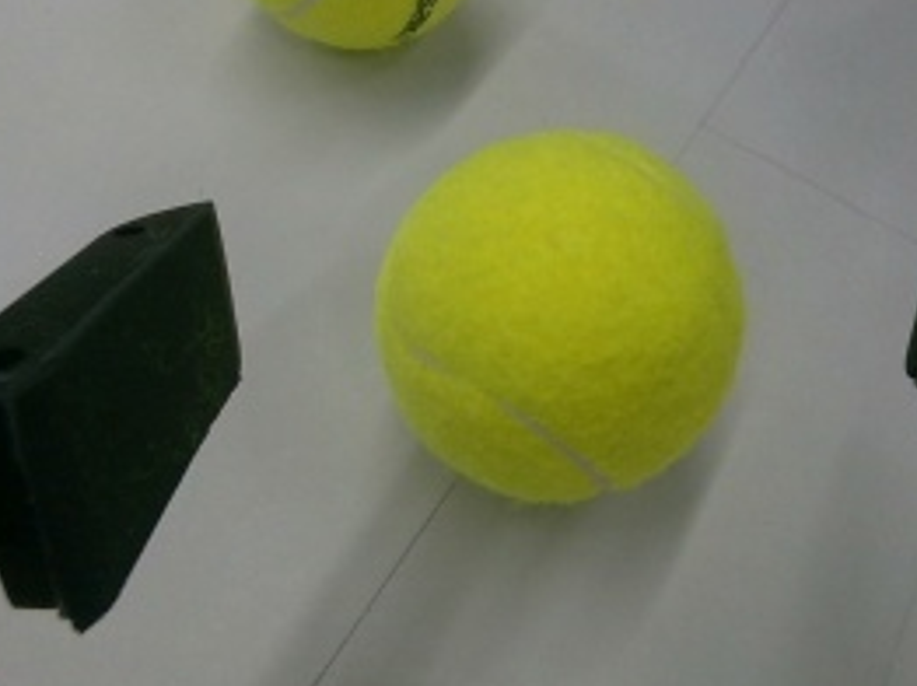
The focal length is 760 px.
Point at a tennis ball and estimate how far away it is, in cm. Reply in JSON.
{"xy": [558, 288], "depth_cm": 11.0}
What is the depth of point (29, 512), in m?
0.064
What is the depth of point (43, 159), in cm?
18.6
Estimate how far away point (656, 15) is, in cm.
23.2
